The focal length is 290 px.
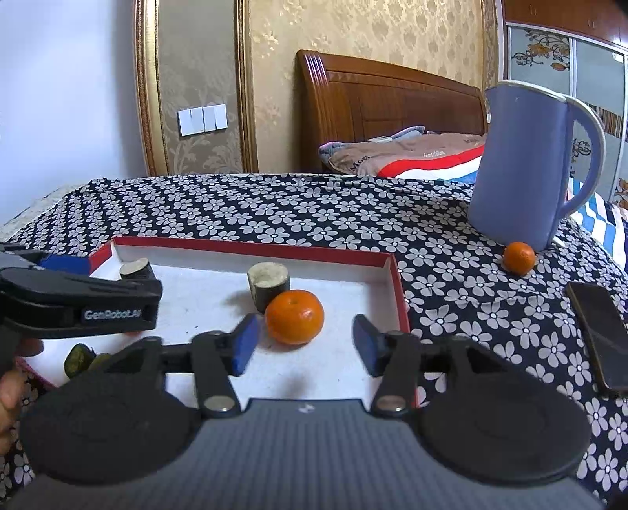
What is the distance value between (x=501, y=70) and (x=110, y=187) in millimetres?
3321

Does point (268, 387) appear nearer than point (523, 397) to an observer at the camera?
No

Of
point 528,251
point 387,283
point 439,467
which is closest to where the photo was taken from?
point 439,467

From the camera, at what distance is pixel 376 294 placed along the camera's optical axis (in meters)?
0.261

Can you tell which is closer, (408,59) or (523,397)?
(523,397)

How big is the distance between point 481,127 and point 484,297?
2.316 m

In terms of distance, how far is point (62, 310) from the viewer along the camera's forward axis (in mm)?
87

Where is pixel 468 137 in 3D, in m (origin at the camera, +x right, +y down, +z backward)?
(0.985, -0.672, -1.480)

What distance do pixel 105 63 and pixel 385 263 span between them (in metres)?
1.077

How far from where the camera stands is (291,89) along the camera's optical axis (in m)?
1.087

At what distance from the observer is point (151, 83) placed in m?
0.732

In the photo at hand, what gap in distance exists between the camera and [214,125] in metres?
0.937

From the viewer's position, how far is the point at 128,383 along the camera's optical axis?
5.6 cm

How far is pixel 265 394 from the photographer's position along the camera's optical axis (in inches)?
7.15

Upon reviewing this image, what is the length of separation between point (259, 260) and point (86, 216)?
1.394ft

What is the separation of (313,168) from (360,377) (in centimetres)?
107.9

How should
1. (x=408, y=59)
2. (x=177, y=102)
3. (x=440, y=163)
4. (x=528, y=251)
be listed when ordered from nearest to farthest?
(x=528, y=251), (x=177, y=102), (x=440, y=163), (x=408, y=59)

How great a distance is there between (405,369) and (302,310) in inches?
5.49

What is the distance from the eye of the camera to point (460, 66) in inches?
65.49

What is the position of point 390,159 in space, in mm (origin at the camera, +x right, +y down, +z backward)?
(299, -317, -972)

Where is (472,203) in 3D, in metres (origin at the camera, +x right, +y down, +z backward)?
(0.262, -0.072, -0.403)

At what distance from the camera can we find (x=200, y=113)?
88.8 centimetres

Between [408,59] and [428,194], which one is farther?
[408,59]
